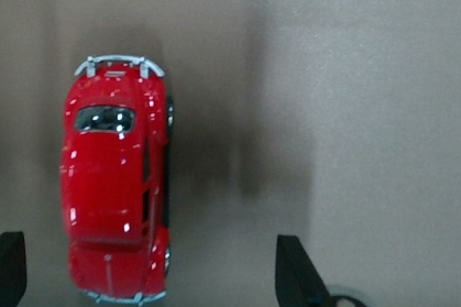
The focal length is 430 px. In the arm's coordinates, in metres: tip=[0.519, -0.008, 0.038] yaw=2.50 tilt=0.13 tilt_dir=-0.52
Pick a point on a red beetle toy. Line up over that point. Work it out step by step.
Red beetle toy: at (118, 113)
Going straight down, the gripper lands at: (161, 228)
Error right in the picture ≈ -0.014 m
Error up in the picture ≈ 0.051 m
Picture right, in the arm's axes = (cos(yaw), sin(yaw)) = (cos(2.50), sin(2.50)) = (-0.801, 0.598)
Picture up, in the arm's axes = (-sin(yaw), cos(yaw)) = (-0.598, -0.801)
Move = error right × picture right + error up × picture up = -0.014 × (-0.801, 0.598) + 0.051 × (-0.598, -0.801) = (-0.019, -0.049) m
Target = tip + move = (0.519, -0.008) + (-0.019, -0.049) = (0.500, -0.057) m
Length of the move = √((-0.019)² + (-0.049)²) = 0.053 m
Lined up before the move (within 0.02 m)? 0.053 ≥ 0.02, so no
